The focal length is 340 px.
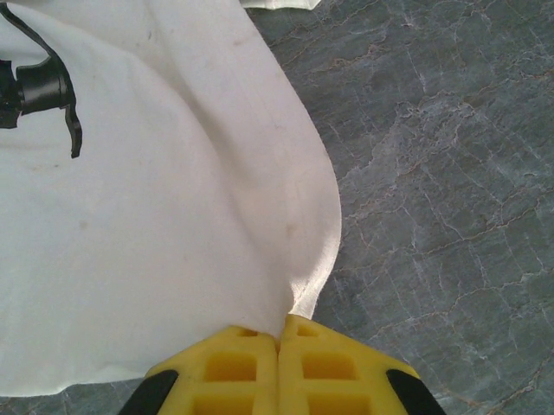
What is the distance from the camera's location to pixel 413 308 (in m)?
0.195

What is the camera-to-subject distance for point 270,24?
225 mm

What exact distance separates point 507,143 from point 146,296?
0.759 ft

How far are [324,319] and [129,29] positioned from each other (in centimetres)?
22.5

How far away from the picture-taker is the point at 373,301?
19.8 centimetres

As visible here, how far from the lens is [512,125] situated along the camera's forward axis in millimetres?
199

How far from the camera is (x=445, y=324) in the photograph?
0.192 m

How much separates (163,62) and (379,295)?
0.631 ft

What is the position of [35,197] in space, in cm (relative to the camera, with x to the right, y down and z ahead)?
(-16.1, -0.5, 22.0)

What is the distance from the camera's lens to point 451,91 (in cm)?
20.6

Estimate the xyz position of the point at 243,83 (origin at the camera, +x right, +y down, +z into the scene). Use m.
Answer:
(-0.020, -0.066, 0.184)

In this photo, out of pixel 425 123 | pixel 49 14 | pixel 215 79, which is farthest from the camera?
pixel 49 14

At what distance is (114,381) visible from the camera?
0.690 ft

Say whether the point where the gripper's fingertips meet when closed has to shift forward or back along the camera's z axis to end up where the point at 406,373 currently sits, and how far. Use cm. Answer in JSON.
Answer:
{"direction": "back", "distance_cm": 2.9}

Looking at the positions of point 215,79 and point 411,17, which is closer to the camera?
point 215,79

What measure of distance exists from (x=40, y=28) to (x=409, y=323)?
299 millimetres

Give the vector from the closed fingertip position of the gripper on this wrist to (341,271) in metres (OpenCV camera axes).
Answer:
(0.036, 0.005, 0.108)

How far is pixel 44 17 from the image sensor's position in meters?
0.220

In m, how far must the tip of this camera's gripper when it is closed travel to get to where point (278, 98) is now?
0.125

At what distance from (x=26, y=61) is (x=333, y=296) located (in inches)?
10.29

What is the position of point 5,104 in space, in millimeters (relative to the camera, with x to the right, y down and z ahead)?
(-190, -70, 232)

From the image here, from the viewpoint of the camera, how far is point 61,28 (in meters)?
0.219

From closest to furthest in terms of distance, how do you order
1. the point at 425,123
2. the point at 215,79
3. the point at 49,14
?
the point at 215,79, the point at 425,123, the point at 49,14

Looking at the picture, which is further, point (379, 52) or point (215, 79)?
point (379, 52)

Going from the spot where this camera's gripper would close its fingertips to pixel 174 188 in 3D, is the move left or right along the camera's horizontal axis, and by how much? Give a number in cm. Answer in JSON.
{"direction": "left", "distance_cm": 6.0}

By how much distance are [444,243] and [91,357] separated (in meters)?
0.224

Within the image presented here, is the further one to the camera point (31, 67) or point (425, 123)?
point (31, 67)
